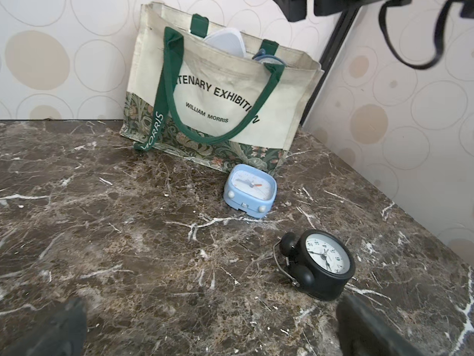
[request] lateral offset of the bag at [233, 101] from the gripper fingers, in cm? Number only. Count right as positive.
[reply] +3.6
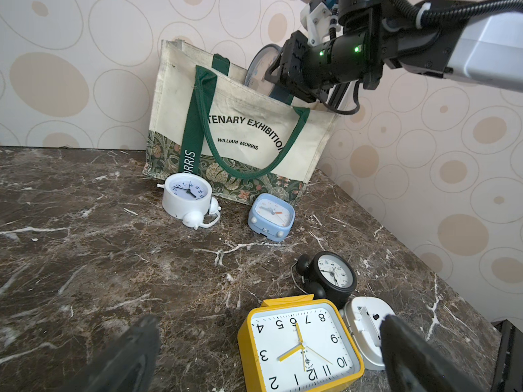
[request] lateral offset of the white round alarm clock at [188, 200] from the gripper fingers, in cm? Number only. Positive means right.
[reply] -14.3
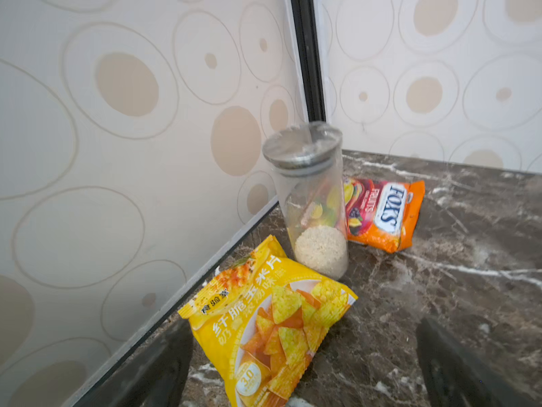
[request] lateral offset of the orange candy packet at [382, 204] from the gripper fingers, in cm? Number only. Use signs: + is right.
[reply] +10.4
